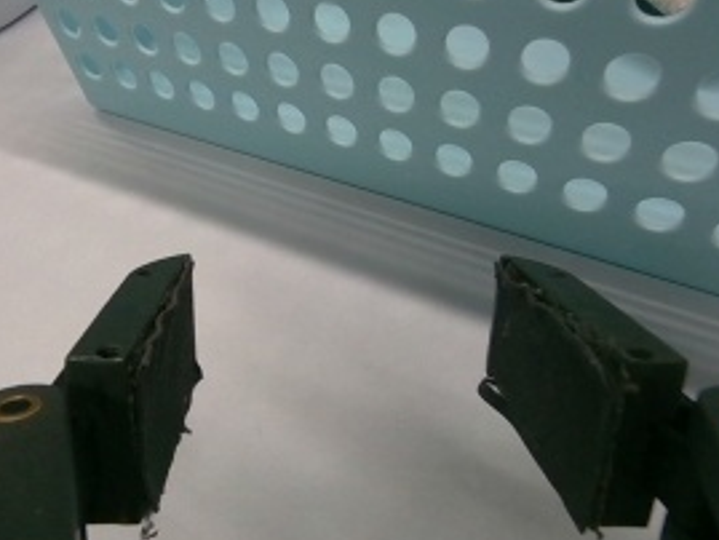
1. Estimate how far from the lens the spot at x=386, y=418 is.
12.7 centimeters
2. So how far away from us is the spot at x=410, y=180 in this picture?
15.5 centimeters
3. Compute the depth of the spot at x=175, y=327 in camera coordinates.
7.9 centimeters
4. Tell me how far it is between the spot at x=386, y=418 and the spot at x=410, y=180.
6.2 centimeters
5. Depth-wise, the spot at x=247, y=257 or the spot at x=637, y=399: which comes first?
the spot at x=637, y=399
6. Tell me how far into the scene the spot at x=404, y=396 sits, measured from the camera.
13.1 centimeters
